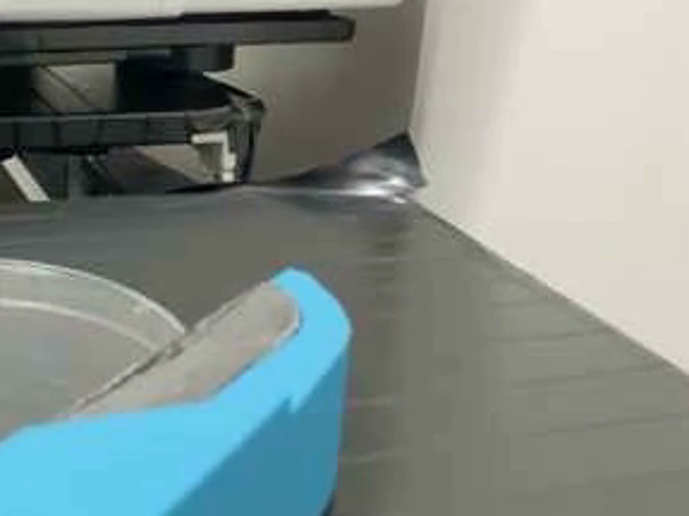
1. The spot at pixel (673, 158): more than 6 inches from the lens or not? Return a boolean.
True
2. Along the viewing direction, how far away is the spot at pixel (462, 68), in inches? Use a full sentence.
The spot at pixel (462, 68) is at a depth of 16.1 inches.
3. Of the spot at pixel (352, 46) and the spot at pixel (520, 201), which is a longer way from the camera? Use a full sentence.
Of the two, the spot at pixel (352, 46) and the spot at pixel (520, 201), the farther is the spot at pixel (352, 46).
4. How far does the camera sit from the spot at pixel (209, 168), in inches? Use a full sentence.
From the viewpoint of this photo, the spot at pixel (209, 168) is 15.7 inches away.
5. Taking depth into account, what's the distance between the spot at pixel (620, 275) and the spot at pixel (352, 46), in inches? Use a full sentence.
Taking depth into account, the spot at pixel (620, 275) and the spot at pixel (352, 46) are 6.3 inches apart.
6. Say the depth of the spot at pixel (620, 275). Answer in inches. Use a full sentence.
From the viewpoint of this photo, the spot at pixel (620, 275) is 14.1 inches away.
